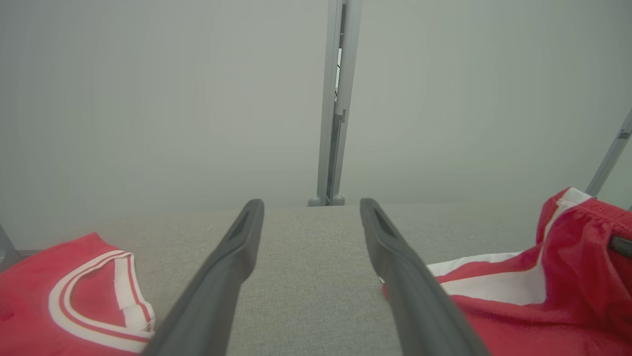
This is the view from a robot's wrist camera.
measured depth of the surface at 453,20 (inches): 22.9
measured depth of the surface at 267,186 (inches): 28.0
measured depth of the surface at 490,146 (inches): 29.5
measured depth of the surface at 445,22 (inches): 22.9
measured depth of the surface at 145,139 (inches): 23.7
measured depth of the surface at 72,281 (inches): 9.0
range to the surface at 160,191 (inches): 26.4
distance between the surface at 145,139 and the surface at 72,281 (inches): 18.6
